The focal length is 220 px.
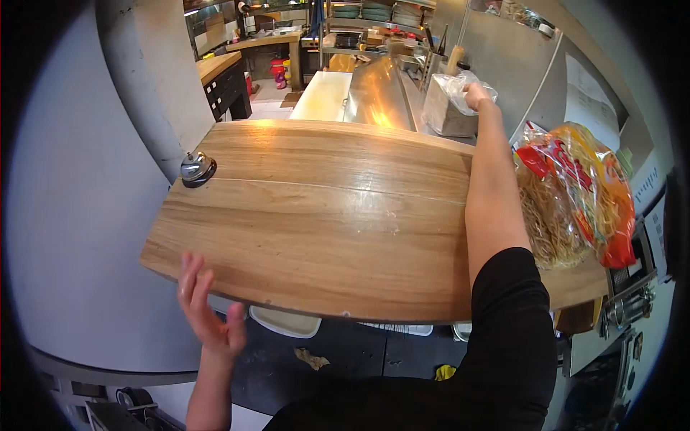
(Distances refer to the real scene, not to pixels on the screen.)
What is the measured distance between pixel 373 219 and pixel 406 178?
11.1 centimetres

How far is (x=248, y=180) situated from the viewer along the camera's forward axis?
1.190 feet

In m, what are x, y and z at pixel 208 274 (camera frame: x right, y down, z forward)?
(-0.134, 0.048, 0.184)

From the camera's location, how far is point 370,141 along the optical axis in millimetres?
430

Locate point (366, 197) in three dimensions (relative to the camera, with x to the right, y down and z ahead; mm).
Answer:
(36, -45, 352)

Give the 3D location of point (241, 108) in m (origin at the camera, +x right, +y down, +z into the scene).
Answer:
(-1.306, -1.492, 2.308)

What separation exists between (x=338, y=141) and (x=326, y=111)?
0.869 m

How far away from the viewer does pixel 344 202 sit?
0.347m

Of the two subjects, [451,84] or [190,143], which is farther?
[451,84]

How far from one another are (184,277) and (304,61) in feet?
10.901

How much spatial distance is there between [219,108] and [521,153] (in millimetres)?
2490

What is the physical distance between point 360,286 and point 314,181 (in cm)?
18.9

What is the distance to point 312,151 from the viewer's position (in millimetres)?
401

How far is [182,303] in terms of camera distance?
0.179 metres

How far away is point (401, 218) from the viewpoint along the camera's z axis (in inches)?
13.15

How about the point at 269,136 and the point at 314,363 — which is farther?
the point at 314,363

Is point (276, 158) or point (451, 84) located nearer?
point (276, 158)

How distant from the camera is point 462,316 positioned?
258 millimetres

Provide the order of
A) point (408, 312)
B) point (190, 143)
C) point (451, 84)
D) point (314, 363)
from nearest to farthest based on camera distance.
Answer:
point (408, 312) < point (190, 143) < point (451, 84) < point (314, 363)

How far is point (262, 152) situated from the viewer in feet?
1.317

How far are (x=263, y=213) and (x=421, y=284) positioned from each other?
0.258 meters

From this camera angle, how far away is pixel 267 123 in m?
0.447

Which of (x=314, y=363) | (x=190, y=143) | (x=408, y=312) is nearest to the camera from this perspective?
(x=408, y=312)
